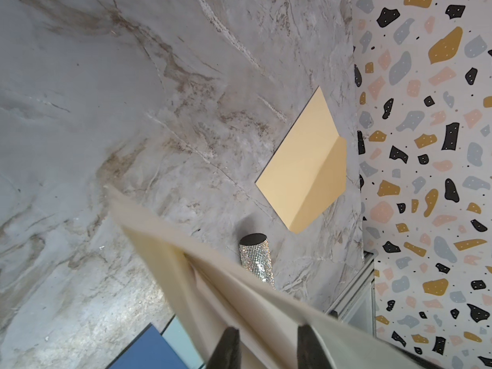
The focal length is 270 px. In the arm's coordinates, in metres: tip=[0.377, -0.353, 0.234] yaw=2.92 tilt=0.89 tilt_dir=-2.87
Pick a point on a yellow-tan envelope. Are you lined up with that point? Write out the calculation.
Yellow-tan envelope: at (301, 164)
Where the gripper would land, going straight down: (94, 233)
Offset right in the picture ≈ 0.304 m
Offset up in the picture ≈ 0.056 m
Picture right, in the arm's axes = (cos(yaw), sin(yaw)) = (cos(2.92), sin(2.92)) = (-0.976, 0.220)
Picture up, in the arm's axes = (-sin(yaw), cos(yaw)) = (-0.220, -0.976)
Move = offset right * picture right + offset up * picture up = 0.304 * (-0.976, 0.220) + 0.056 * (-0.220, -0.976) = (-0.309, 0.012) m
Target = tip + move = (0.377, -0.353) + (-0.309, 0.012) = (0.068, -0.341) m
Length of the move = sqrt((-0.309)^2 + 0.012^2) = 0.309 m
Lined up (within 0.02 m)? 0.309 >= 0.02, so no
